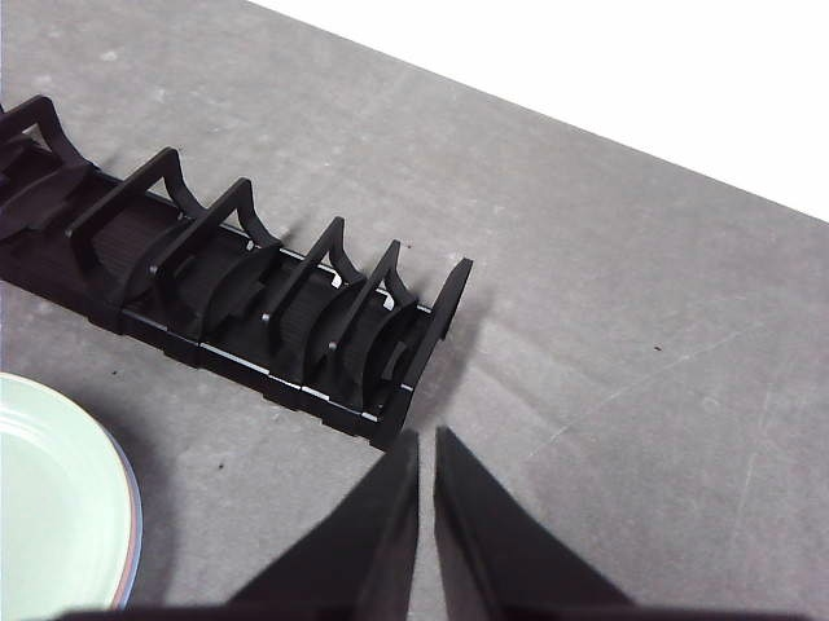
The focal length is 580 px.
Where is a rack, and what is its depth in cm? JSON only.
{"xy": [245, 291], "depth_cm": 41.2}
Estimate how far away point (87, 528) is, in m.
0.310
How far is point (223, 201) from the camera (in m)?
0.389
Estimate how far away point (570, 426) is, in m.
0.423
